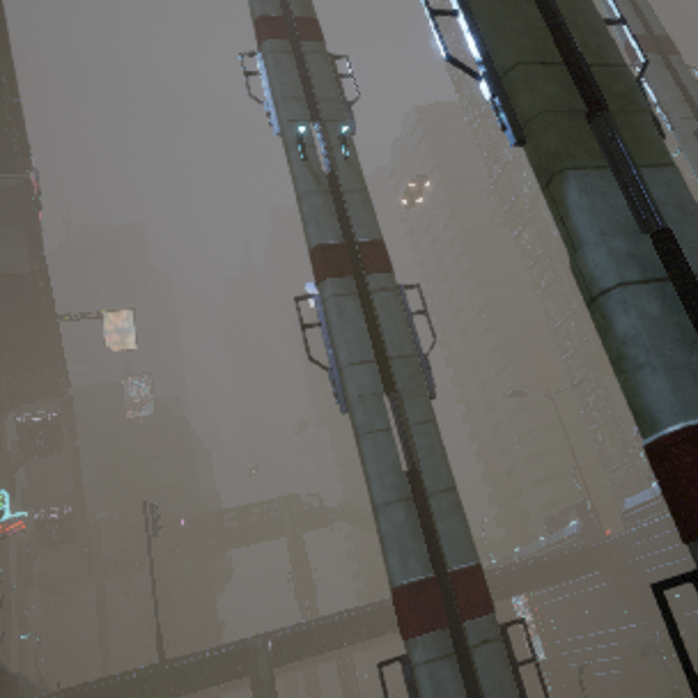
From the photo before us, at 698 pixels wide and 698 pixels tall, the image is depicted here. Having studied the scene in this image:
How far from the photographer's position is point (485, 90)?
9.88 metres

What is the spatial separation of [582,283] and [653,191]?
178 cm

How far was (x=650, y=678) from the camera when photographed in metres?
53.9

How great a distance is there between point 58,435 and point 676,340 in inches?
2915

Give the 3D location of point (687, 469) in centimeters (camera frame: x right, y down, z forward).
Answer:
(364, 124, 772)

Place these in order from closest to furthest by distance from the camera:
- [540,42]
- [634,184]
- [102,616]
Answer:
[634,184]
[540,42]
[102,616]

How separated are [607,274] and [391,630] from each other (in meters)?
46.7

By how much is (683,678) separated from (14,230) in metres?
54.1

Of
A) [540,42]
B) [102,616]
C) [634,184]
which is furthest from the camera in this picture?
[102,616]

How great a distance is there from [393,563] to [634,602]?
4450 cm

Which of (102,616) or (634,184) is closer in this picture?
(634,184)

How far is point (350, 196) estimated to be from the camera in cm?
2130

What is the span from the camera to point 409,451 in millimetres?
18326

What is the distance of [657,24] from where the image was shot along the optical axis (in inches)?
1139

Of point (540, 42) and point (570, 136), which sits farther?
point (540, 42)

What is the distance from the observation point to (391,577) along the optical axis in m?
17.3

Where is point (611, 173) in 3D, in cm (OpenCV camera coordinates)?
(353, -237, 930)

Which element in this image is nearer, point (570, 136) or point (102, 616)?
point (570, 136)

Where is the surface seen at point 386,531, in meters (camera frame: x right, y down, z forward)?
(0.99, 4.09, 17.59)

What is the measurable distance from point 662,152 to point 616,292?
2.72m

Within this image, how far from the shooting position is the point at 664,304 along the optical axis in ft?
27.8

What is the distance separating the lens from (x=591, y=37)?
10.4 meters

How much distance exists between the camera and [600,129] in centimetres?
968
